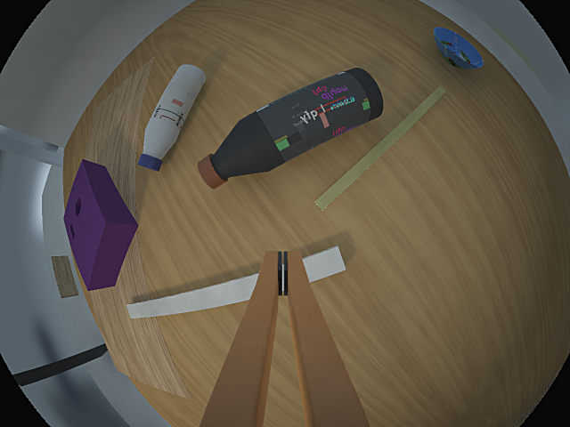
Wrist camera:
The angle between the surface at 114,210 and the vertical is 0°.
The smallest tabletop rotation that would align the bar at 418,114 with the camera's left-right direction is 41°.
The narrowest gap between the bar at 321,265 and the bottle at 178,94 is 14.1 centimeters.
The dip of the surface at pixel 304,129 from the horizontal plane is 47°.
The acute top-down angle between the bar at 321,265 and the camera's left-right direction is 20°.
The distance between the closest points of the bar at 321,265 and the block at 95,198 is 4.7 centimeters.
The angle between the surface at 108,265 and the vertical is 0°.
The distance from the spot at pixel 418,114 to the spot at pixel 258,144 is 17.3 centimeters.
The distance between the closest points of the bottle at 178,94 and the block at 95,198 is 7.0 centimeters.
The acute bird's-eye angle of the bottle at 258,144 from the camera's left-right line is 27°.
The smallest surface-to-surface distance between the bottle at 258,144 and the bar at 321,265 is 7.9 centimeters.
